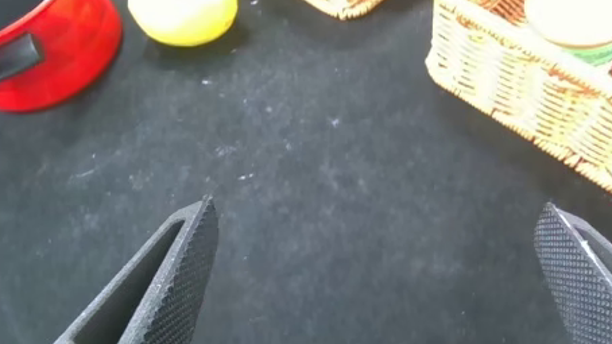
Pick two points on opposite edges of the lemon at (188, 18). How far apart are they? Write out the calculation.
True size ~ 7.5 cm
Edges: (134, 18), (233, 18)
Apparent size = 233 - 134 = 99 px
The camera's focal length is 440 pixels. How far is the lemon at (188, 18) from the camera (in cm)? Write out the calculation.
Depth = focal length * true size / apparent size = 440 * 7.5 / 99 = 33.3 cm
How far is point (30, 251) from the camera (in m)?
0.302
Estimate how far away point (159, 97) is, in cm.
34.6
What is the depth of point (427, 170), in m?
0.282
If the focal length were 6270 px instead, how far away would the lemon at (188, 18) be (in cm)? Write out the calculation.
Depth = focal length * true size / apparent size = 6270 * 7.5 / 99 = 475.0 cm
